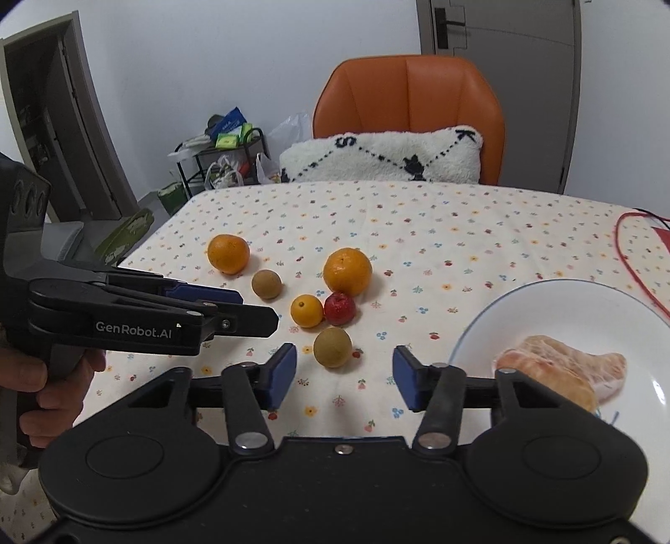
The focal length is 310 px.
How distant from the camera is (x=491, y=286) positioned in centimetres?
24.6

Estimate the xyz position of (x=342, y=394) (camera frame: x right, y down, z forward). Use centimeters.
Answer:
(-0.1, 7.8, 19.5)

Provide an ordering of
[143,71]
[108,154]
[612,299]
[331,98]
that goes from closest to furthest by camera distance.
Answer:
[612,299] → [331,98] → [143,71] → [108,154]

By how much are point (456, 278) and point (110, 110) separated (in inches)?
117.16

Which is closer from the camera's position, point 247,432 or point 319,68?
point 247,432

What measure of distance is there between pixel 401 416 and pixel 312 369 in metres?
0.071

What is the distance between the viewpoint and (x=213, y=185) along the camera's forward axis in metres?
1.671

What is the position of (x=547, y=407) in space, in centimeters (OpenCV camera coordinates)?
(5.5, 3.6, 6.6)

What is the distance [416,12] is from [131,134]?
2.405 m

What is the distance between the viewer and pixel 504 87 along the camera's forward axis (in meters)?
1.278

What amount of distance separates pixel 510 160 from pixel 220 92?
73.89 inches

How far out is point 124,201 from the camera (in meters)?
2.277

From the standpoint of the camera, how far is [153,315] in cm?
11.7

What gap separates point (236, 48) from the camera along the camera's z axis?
1.458 metres

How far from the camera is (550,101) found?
122.7 cm

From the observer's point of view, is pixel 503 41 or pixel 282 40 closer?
pixel 503 41

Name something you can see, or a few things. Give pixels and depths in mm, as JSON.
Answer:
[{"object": "large orange", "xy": [347, 272], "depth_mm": 242}, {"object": "brown fruit", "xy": [333, 346], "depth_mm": 199}, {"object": "white plate", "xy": [586, 301], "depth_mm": 178}, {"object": "small orange", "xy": [307, 310], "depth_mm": 228}, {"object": "orange chair", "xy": [409, 96], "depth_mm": 714}, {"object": "red fruit", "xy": [339, 309], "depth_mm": 231}]

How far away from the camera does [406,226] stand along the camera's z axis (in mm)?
328
